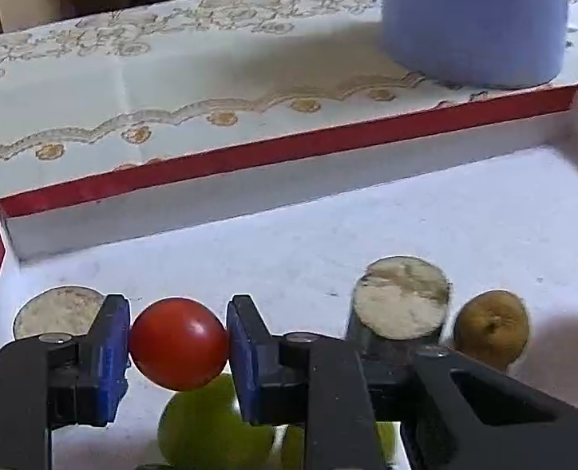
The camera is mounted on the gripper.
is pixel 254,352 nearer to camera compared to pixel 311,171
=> yes
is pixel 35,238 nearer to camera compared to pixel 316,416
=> no
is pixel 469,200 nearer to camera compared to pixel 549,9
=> yes
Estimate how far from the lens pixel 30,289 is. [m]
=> It's 0.235 m away.
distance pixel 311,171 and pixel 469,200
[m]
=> Looks like 0.080 m.
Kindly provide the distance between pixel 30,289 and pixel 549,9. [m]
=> Close to 0.375 m.
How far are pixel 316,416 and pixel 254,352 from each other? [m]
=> They're about 0.034 m apart.
